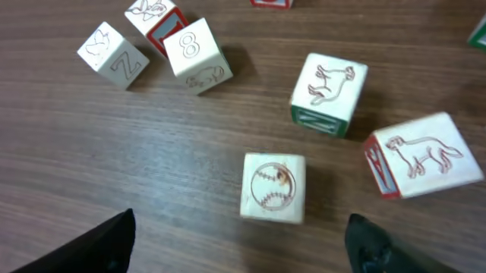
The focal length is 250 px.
How far left or right of the fingertips is the baseball cube at pixel column 274, row 188, in inches?
right 0.6 inches

how much further does the gripper need to advance to be level with the baseball cube at pixel column 274, row 188
A. 0.4 inches B. 1.9 inches C. 4.0 inches D. 0.9 inches
D

Say whether the green-sided cube at pixel column 327, row 90 is less than 1.3 inches from the pincer tips.
A. Yes B. No
B

